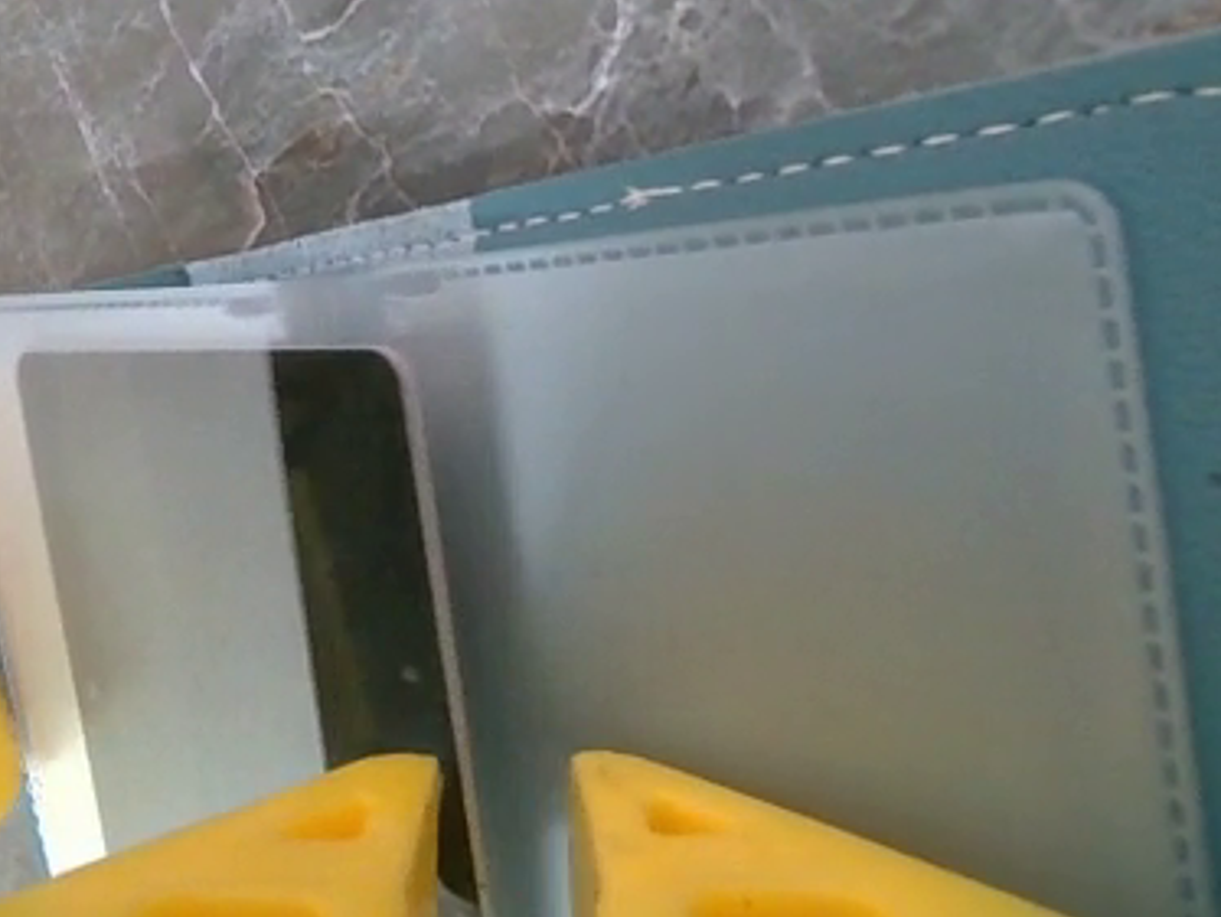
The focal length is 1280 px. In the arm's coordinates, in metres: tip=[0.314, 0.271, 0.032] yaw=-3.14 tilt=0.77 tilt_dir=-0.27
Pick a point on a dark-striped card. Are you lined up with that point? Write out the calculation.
Dark-striped card: pixel (360, 540)
Where the gripper would land if it went straight down: (528, 798)
Gap right in the image ≈ -0.016 m
Gap up in the image ≈ 0.016 m
Image right, in the arm's axes = (cos(yaw), sin(yaw)) = (cos(-3.14), sin(-3.14)) = (-1.000, -0.002)
Image up, in the arm's axes = (-sin(yaw), cos(yaw)) = (0.002, -1.000)
Move = gap right * image right + gap up * image up = -0.016 * (-1.000, -0.002) + 0.016 * (0.002, -1.000) = (0.016, -0.016) m
Goal = tip + move = (0.314, 0.271) + (0.016, -0.016) = (0.330, 0.255) m
Distance to move = sqrt(0.016^2 + (-0.016)^2) = 0.023 m
Lined up (within 0.02 m)? 0.023 >= 0.02, so no
